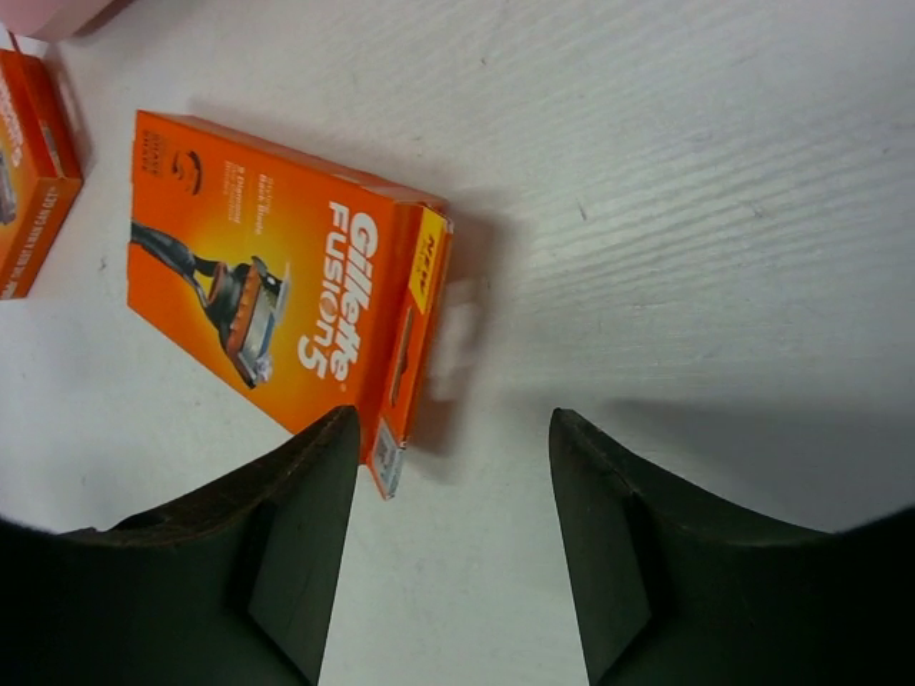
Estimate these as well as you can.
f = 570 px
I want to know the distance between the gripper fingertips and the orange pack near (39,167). ~34.7 cm
